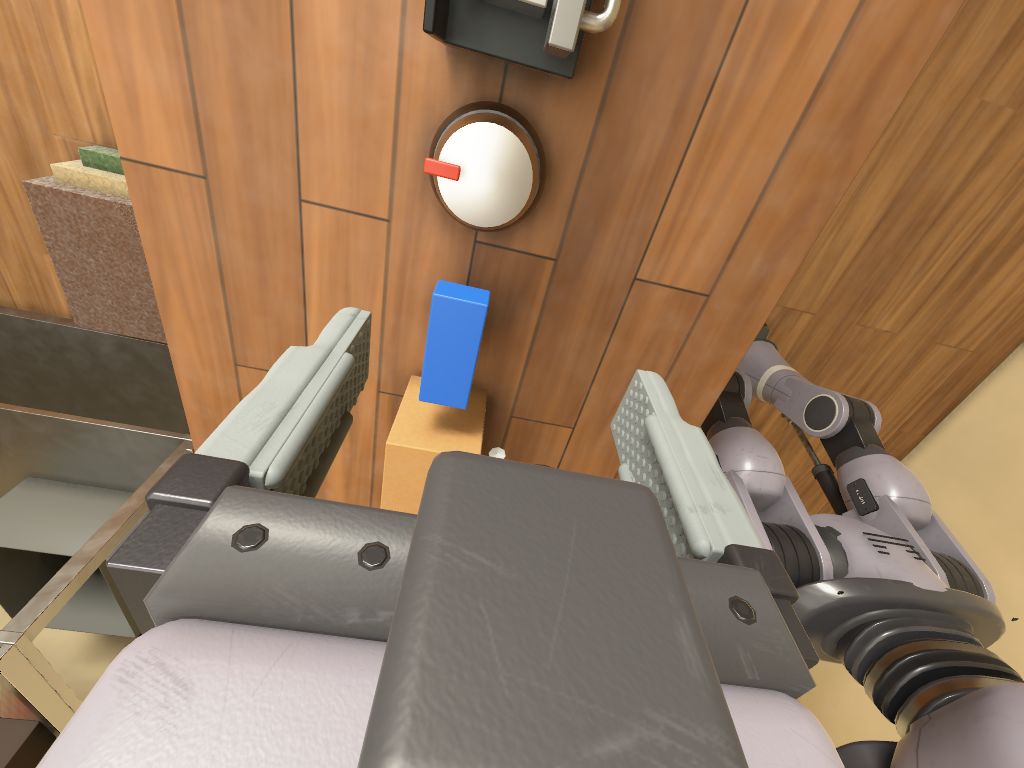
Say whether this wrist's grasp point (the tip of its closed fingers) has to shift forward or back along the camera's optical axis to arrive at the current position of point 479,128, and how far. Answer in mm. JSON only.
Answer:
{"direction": "forward", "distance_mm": 196}

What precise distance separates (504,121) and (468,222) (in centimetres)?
8.7

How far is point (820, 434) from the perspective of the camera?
0.933 meters

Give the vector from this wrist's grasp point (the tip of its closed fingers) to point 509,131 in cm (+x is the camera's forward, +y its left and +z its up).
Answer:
(19.8, -0.2, 20.6)

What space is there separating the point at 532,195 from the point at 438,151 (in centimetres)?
9.0

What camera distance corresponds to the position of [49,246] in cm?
106.6

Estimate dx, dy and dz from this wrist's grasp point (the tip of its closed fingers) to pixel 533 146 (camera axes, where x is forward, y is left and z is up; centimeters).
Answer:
(22.7, -2.3, 21.0)

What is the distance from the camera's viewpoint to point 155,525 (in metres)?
0.071

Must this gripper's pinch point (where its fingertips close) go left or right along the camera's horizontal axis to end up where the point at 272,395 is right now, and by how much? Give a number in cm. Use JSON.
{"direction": "left", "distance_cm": 5.2}

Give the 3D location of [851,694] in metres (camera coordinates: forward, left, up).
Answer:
(1.638, -1.300, -1.189)

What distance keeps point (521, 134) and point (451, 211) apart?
89 mm

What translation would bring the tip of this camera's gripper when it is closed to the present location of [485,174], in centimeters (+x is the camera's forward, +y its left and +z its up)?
(21.3, 1.9, 17.8)

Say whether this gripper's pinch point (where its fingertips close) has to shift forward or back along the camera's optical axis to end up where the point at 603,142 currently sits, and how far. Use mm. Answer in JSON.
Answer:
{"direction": "forward", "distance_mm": 243}

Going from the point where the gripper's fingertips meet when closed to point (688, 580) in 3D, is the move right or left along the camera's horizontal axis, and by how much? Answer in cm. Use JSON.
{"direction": "right", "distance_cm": 3.5}

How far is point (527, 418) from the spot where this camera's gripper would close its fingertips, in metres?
0.434

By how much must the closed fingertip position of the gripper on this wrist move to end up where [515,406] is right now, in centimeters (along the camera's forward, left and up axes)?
(41.9, -0.9, -3.4)

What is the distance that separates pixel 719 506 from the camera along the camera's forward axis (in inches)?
4.12

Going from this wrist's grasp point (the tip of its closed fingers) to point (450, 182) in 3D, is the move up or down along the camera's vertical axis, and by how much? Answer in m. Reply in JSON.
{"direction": "up", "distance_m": 0.173}

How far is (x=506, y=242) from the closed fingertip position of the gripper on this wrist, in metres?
0.331

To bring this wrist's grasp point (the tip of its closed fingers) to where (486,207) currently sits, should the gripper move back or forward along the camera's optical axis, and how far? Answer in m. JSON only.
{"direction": "forward", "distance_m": 0.229}
